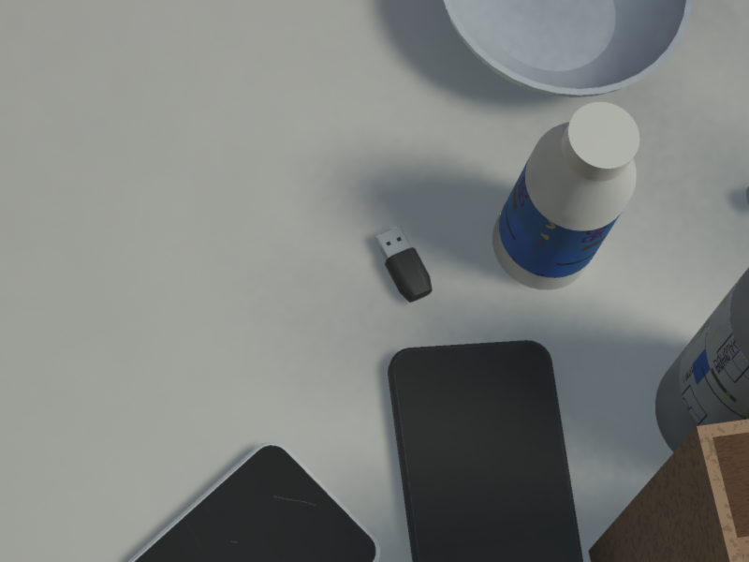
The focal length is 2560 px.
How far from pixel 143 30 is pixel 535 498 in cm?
27.7

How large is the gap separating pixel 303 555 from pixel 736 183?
27.5cm

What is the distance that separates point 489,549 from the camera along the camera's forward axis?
42.84 inches

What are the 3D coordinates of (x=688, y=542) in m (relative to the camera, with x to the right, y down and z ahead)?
(0.119, 0.099, 0.973)

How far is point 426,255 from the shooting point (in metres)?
1.143

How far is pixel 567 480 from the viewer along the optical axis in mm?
1105

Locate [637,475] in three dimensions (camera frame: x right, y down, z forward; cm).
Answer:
(11.5, 8.5, 112.0)

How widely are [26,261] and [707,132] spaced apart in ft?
1.051

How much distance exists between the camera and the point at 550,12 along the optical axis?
3.917ft

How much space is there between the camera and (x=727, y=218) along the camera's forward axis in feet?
3.850

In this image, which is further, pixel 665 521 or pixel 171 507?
pixel 171 507

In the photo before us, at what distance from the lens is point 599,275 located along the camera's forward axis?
1.153m

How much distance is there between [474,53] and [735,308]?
0.650 ft

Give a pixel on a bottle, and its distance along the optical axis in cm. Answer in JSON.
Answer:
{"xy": [567, 198], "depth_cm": 106.5}

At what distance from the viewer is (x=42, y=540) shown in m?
1.067

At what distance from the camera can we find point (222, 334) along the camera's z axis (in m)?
1.113

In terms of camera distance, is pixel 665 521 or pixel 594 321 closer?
pixel 665 521

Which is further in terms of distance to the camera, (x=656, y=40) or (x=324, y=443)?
(x=656, y=40)
